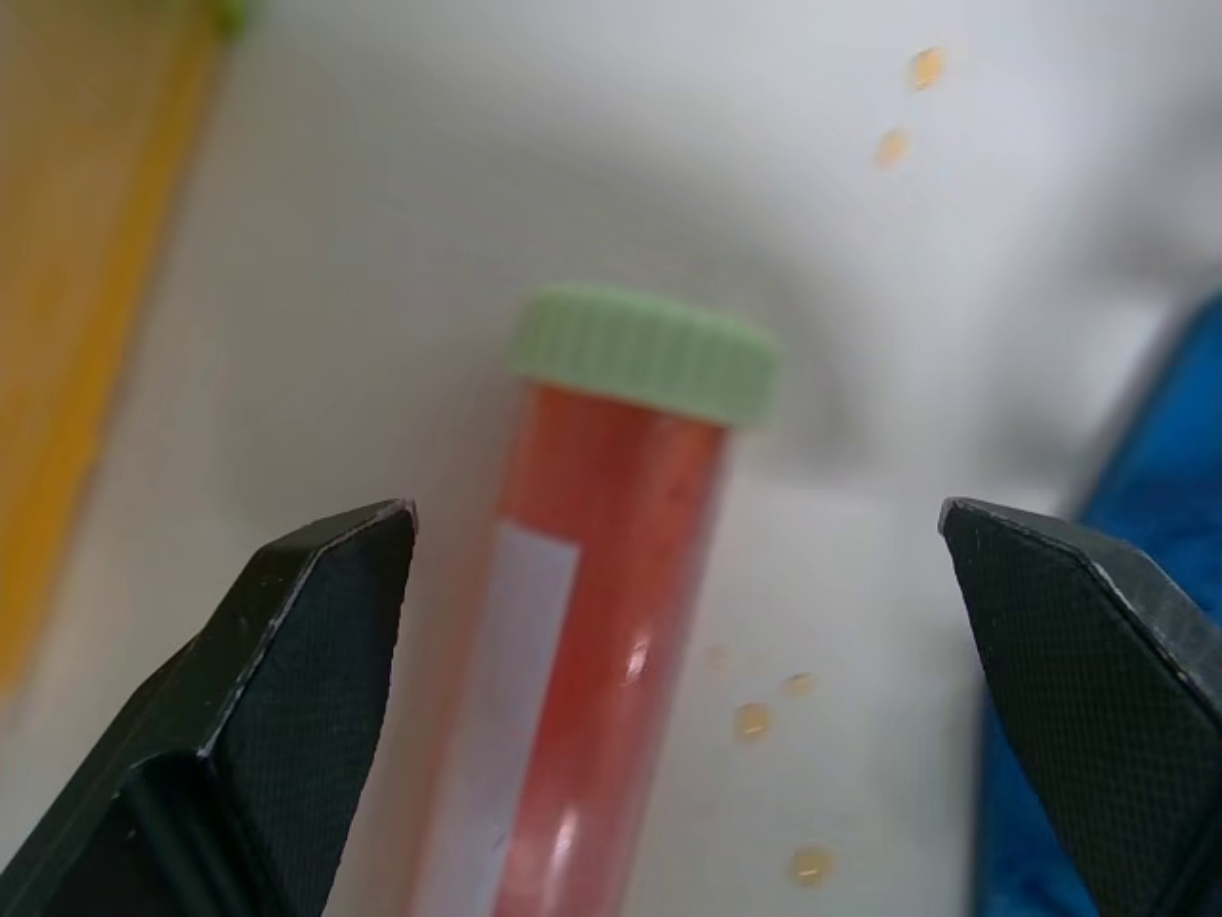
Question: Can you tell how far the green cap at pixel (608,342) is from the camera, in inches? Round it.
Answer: about 4 inches

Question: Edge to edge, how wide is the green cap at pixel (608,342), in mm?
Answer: about 14 millimeters

